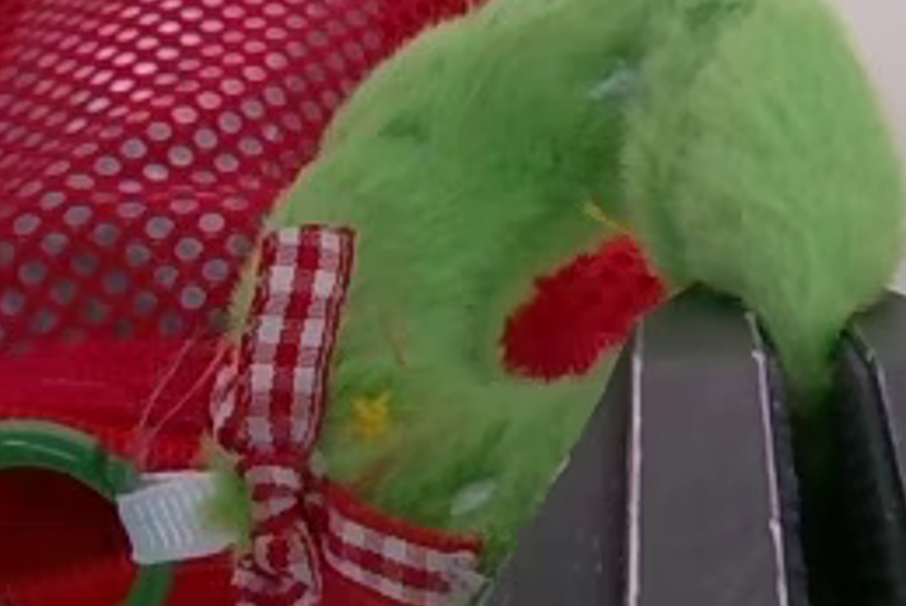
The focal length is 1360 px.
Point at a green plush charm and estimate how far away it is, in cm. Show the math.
Position in the image: (648, 124)
Edge pixels: (214, 456), (859, 68)
Span in the image = sqrt((859 - 214)^2 + (456 - 68)^2) = 753 px
Physical span: about 5.7 cm
Depth = focal length * physical span / span in the image = 1360 * 5.7 / 753 = 10.3 cm
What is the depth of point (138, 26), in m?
0.20
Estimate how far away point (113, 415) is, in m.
0.13
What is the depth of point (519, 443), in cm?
10.5
